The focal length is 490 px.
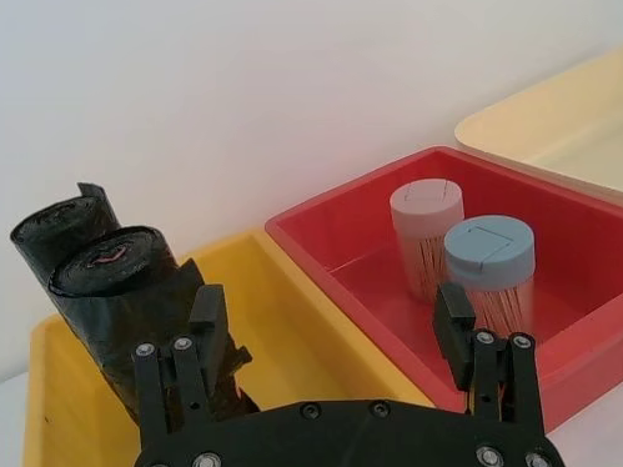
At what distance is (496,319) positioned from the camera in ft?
0.966

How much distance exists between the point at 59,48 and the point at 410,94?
31.9 cm

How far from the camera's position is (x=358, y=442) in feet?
0.344

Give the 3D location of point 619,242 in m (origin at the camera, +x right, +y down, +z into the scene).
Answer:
(0.196, 0.006, 0.306)

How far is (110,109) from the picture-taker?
14.53 inches

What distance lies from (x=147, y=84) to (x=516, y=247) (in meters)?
0.287

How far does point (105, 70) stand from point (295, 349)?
9.68 inches

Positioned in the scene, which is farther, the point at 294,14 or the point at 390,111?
the point at 390,111

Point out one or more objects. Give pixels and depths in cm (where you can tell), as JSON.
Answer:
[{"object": "pink-lidded jar", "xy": [425, 241], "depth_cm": 35.0}, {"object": "blue-lidded jar", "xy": [490, 276], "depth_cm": 27.9}, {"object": "yellow bin", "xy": [64, 452]}, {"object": "garbage bag", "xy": [114, 296]}]

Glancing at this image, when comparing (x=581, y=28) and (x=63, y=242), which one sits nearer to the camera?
(x=63, y=242)

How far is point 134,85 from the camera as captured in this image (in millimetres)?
373

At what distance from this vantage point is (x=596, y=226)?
0.318 m

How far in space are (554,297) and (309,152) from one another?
0.247 metres

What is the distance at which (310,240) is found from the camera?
0.421m

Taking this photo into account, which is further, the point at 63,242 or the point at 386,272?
the point at 386,272

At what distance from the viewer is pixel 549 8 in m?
0.551

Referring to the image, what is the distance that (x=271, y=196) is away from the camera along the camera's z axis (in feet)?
1.505

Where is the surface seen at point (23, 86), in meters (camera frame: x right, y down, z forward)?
(-0.193, -0.098, 0.335)
